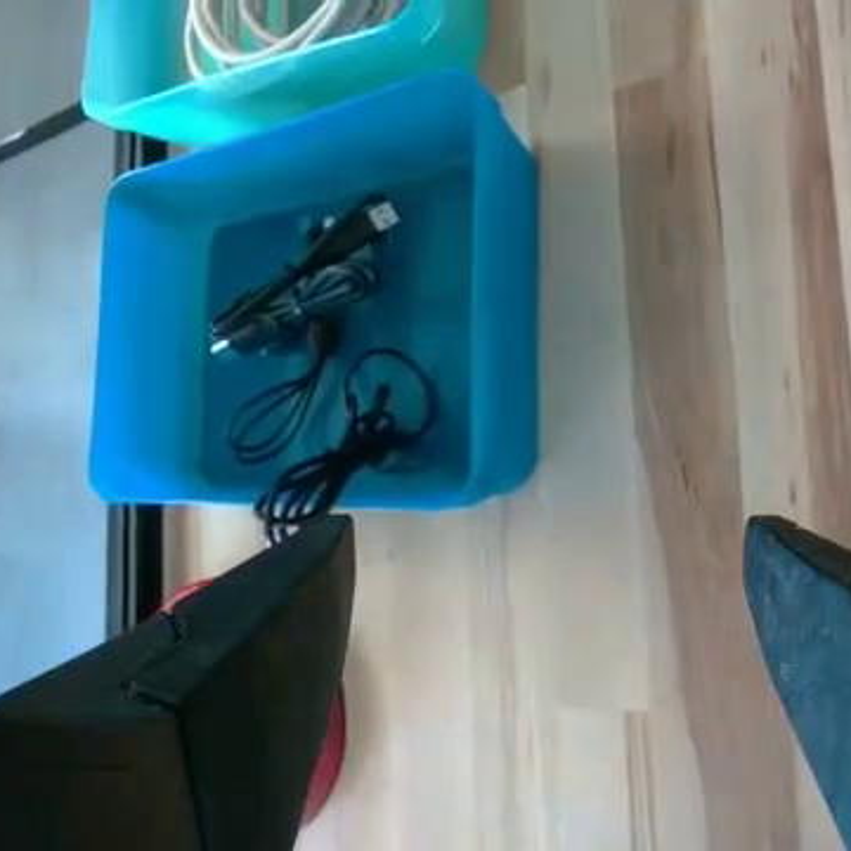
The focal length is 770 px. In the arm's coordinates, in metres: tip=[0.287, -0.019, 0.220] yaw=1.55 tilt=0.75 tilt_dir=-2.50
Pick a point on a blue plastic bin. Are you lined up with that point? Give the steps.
Blue plastic bin: pixel (211, 213)
Going straight down, the gripper lands at: (799, 589)
Error right in the image ≈ -0.314 m
Error up in the image ≈ 0.230 m
Image right, in the arm's axes = (cos(yaw), sin(yaw)) = (cos(1.55), sin(1.55)) = (0.021, 1.000)
Image up, in the arm's axes = (-sin(yaw), cos(yaw)) = (-1.000, 0.021)
Move = error right · image right + error up · image up = -0.314 · (0.021, 1.000) + 0.230 · (-1.000, 0.021) = (-0.237, -0.309) m
Goal = tip + move = (0.287, -0.019) + (-0.237, -0.309) = (0.050, -0.328) m
Distance to move = √((-0.237)² + (-0.309)²) = 0.389 m
Lined up (within 0.02 m)? 0.389 ≥ 0.02, so no
